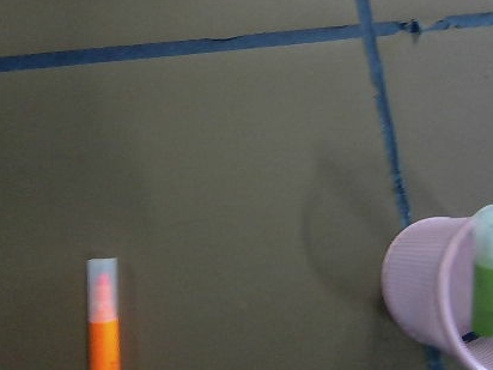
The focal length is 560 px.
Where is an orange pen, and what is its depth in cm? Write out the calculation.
Location: (105, 362)
Endpoints: (87, 338), (119, 337)
Apparent span = √((119 − 87)² + (338 − 337)²) = 32 px
Real span ≈ 1.8 cm
Depth = focal length × real span ÷ apparent span = 560 × 1.8 ÷ 32 = 31.5 cm
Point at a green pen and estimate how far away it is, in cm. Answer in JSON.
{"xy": [486, 274], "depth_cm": 28.5}
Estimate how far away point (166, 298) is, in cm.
33.7
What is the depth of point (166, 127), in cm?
35.6
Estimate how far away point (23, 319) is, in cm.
32.4
